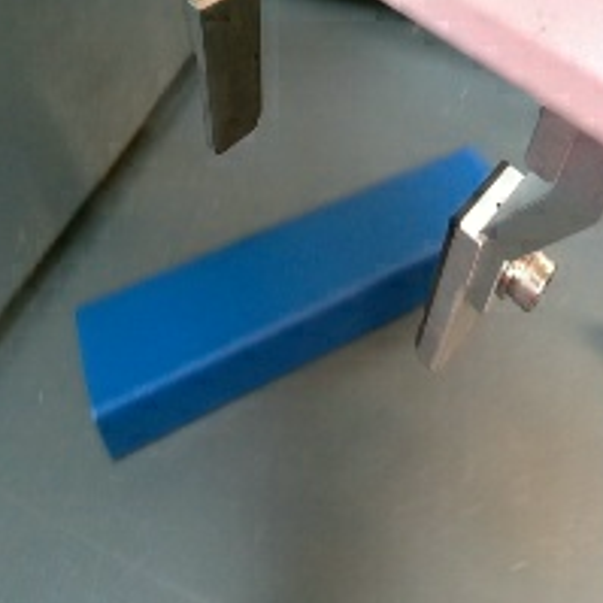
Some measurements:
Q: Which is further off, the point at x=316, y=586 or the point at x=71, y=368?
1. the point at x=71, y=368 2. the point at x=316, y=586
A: 1.
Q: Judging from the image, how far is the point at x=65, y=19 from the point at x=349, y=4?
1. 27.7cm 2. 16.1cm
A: 2.
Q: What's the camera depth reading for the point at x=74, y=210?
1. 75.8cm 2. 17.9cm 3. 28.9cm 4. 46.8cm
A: 2.
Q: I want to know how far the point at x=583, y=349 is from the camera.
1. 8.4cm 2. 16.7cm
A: 2.
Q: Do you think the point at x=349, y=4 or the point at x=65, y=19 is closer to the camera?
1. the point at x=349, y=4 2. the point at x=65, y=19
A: 2.
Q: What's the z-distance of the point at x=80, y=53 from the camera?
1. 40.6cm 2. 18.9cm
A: 2.
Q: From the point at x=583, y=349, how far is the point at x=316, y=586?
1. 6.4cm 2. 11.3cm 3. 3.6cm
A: 2.
